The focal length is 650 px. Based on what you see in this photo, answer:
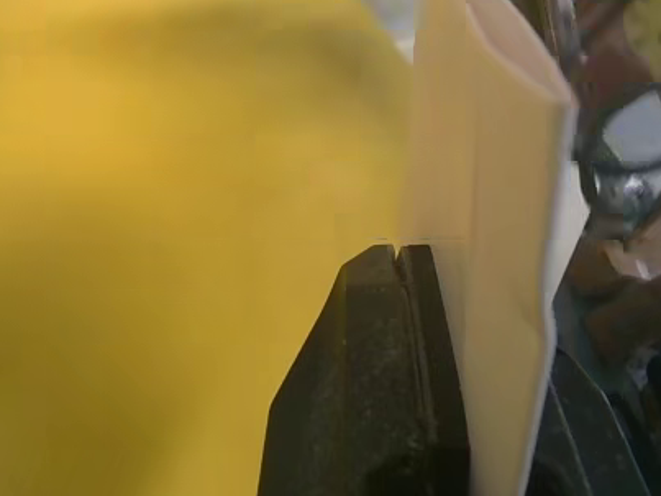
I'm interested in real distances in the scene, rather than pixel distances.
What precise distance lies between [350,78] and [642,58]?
0.147 meters

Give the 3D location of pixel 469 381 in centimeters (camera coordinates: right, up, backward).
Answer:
(1.3, -1.2, -6.0)

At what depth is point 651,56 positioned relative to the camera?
10.14 inches

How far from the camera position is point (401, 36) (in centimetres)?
43.3

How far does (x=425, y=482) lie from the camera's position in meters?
0.059

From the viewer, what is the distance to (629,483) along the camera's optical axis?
5.9 centimetres

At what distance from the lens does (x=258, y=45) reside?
0.299 m

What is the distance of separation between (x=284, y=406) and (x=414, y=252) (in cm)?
2.6

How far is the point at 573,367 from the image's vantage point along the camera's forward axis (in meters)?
0.068

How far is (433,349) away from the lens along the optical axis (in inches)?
2.62

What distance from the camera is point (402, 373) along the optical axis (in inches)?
2.54

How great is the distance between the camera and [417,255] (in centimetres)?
8.0

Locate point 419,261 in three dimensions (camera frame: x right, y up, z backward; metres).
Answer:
(0.011, -0.002, -0.078)

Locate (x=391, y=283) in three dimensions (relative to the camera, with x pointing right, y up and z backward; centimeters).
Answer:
(0.7, -0.4, -7.6)
